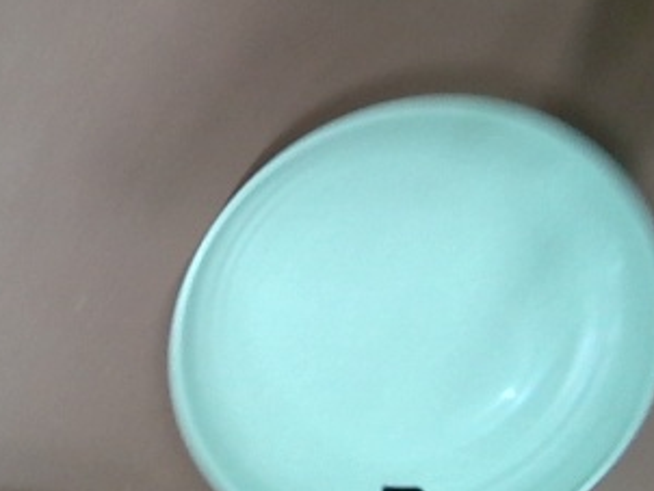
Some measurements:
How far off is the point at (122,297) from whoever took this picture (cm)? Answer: Approximately 34.1 centimetres.
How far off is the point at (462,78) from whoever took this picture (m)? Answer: Approximately 0.339 metres.
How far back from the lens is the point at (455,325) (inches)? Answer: It's 14.3 inches away.
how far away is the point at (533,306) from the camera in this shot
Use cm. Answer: 36.7 centimetres or so.
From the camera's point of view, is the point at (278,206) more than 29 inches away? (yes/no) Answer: No
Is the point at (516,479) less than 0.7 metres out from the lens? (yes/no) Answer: Yes
